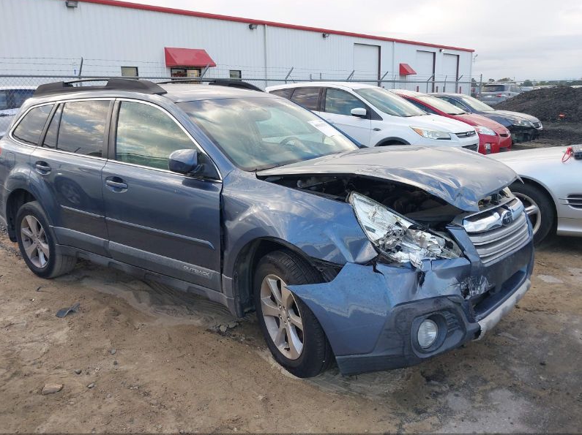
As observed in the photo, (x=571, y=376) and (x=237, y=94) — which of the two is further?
(x=237, y=94)

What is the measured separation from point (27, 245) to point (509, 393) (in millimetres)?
4412

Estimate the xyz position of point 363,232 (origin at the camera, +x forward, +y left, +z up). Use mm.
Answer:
(2698, -389, -78)

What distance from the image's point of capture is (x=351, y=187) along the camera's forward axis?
10.5ft

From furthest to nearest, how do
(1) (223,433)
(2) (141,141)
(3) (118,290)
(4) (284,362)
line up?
(3) (118,290)
(2) (141,141)
(4) (284,362)
(1) (223,433)

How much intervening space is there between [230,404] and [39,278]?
297cm

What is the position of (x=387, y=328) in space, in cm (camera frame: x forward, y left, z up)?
(255, -49, -56)

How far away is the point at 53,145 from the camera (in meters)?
4.48

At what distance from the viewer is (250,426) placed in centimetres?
267

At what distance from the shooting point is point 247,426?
2.68 metres

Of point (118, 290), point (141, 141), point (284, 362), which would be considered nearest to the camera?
point (284, 362)

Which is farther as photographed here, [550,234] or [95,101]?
[550,234]

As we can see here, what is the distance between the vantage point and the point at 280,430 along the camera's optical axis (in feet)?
8.66

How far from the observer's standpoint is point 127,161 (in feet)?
12.6

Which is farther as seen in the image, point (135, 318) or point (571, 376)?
point (135, 318)

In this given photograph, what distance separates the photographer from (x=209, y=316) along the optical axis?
4007 millimetres

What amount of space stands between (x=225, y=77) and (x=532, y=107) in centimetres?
1394

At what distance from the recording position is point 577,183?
16.4 ft

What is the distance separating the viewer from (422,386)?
3.00m

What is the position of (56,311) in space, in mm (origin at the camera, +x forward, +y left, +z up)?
(4175, 1970, -792)

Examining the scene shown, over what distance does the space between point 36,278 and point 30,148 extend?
4.20 feet

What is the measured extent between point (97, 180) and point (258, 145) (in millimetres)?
1354

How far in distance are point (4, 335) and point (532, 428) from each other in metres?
3.62
